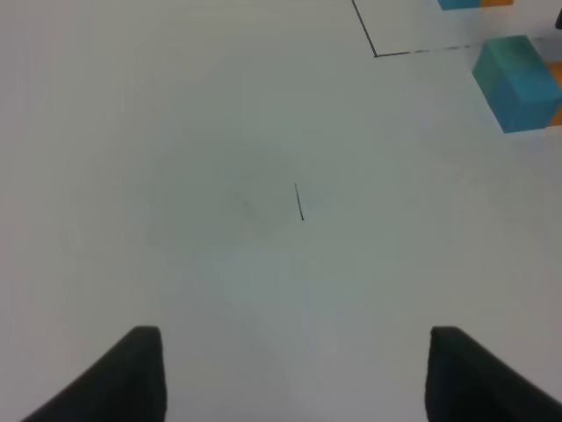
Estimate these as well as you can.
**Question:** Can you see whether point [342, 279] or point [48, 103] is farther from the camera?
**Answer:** Point [48, 103].

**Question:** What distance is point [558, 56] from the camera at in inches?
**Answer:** About 19.5 inches.

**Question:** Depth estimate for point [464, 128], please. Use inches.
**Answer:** About 17.6 inches.

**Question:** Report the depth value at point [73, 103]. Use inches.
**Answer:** About 17.9 inches.

